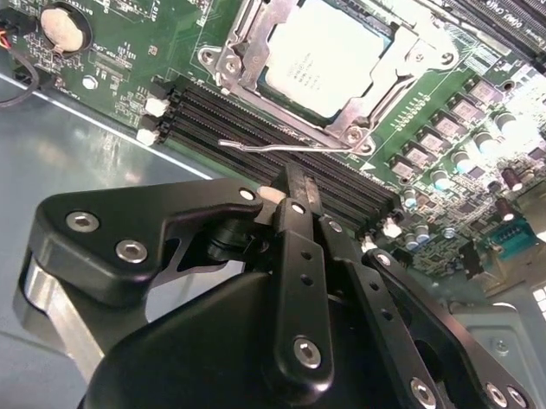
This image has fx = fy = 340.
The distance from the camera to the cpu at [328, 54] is 15.0 centimeters.
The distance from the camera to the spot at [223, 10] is 15.2 centimeters.
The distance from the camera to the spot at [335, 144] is 18.8 centimeters.
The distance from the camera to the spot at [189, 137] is 19.7 centimeters.
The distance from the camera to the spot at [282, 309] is 7.0 centimeters.
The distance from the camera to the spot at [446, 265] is 24.1 centimeters.
